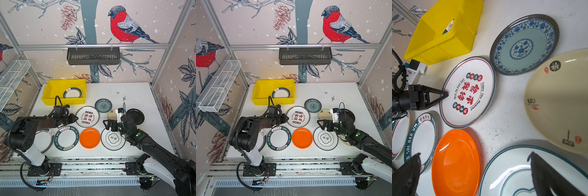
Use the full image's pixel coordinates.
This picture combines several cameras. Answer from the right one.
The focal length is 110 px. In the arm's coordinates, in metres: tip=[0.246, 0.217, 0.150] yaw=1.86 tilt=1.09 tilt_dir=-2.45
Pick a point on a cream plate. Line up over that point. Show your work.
Cream plate: at (583, 102)
Spot straight below the gripper: (519, 158)
Error right in the image ≈ 0.107 m
Error up in the image ≈ 0.071 m
Image right, in the arm's axes = (cos(yaw), sin(yaw)) = (cos(1.86), sin(1.86)) = (-0.285, 0.958)
Image up, in the arm's axes = (-sin(yaw), cos(yaw)) = (-0.958, -0.285)
Move = error right × image right + error up × image up = 0.107 × (-0.285, 0.958) + 0.071 × (-0.958, -0.285) = (-0.099, 0.082) m
Target = tip + move = (0.246, 0.217) + (-0.099, 0.082) = (0.147, 0.299) m
Distance to move = √((-0.099)² + 0.082²) = 0.129 m
Lined up before moving (within 0.02 m)? 0.129 ≥ 0.02, so no
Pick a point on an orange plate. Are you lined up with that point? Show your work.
Orange plate: at (455, 161)
Spot straight below the gripper: (519, 158)
Error right in the image ≈ -0.158 m
Error up in the image ≈ -0.004 m
Image right, in the arm's axes = (cos(yaw), sin(yaw)) = (cos(1.86), sin(1.86)) = (-0.285, 0.958)
Image up, in the arm's axes = (-sin(yaw), cos(yaw)) = (-0.958, -0.285)
Move = error right × image right + error up × image up = -0.158 × (-0.285, 0.958) + (-0.004) × (-0.958, -0.285) = (0.049, -0.150) m
Target = tip + move = (0.246, 0.217) + (0.049, -0.150) = (0.295, 0.067) m
Distance to move = √(0.049² + (-0.150)²) = 0.158 m
Lined up (within 0.02 m)? 0.158 ≥ 0.02, so no
